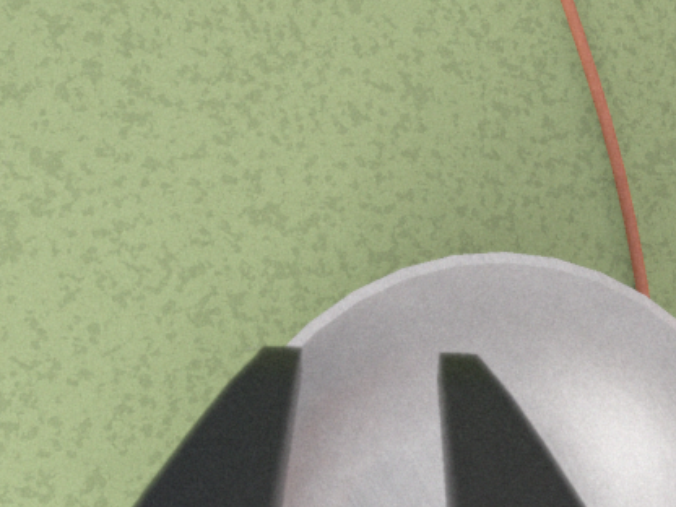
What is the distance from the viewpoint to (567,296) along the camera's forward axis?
0.837 ft

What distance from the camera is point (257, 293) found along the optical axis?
0.926 feet

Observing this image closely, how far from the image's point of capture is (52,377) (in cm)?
26.3

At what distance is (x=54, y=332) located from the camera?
0.265m

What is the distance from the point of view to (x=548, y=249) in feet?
1.017

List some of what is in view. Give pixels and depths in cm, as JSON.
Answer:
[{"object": "bowl", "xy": [606, 431], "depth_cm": 28.1}]

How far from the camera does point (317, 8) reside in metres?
0.306
